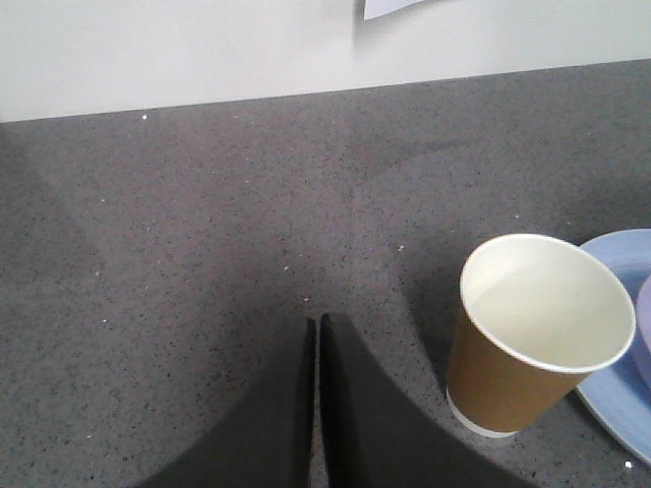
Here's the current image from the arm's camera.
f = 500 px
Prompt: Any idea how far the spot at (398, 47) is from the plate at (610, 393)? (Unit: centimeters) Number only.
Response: 44.3

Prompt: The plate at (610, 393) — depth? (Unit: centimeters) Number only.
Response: 34.9

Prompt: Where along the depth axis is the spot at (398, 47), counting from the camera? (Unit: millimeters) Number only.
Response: 621

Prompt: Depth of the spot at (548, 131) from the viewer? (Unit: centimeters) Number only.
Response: 58.1

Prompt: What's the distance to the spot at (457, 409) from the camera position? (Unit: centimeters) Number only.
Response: 35.1

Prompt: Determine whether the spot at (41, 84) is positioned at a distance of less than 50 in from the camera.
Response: yes

